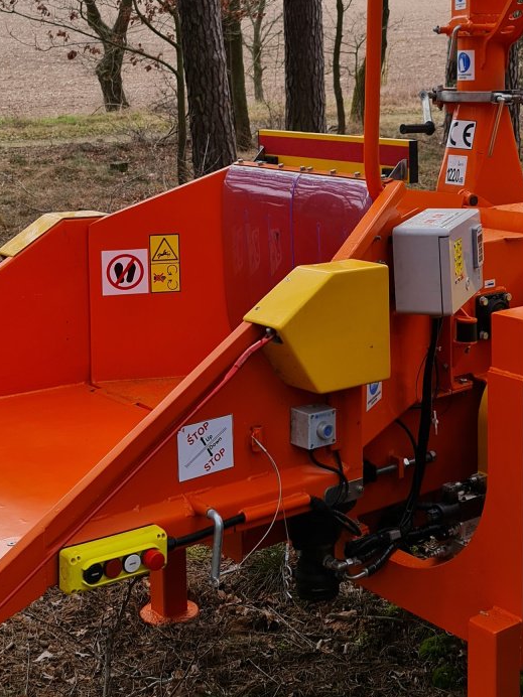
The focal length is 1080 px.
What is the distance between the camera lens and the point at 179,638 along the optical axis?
3.71 meters

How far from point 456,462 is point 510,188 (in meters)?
0.86

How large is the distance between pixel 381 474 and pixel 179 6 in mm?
6253

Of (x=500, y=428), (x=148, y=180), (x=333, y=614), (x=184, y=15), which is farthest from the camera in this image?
(x=148, y=180)

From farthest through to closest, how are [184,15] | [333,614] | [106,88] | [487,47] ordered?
[106,88] → [184,15] → [333,614] → [487,47]

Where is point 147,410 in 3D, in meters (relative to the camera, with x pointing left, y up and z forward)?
(0.36, -0.19, 3.53)

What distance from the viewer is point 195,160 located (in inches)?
344

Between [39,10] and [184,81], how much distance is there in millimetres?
3668

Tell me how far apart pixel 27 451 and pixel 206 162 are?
18.8ft

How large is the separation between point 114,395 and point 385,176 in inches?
44.6

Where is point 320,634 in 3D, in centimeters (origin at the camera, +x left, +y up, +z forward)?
(-20, -91, 370)

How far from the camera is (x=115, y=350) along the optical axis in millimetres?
3708

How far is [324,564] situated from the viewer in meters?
2.87

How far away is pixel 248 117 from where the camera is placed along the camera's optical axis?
15.9m

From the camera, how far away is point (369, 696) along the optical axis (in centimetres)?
334

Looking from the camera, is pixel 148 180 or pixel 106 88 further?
pixel 106 88

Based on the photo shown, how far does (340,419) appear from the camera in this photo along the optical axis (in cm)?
268

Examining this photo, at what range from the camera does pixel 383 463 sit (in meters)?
2.94

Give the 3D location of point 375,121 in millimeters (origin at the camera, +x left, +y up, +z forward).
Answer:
(-317, 633, 2952)

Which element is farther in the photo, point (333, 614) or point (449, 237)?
point (333, 614)

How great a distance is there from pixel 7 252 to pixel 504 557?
1.89 m

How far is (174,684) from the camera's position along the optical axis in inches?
136

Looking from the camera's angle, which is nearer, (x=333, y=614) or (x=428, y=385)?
(x=428, y=385)
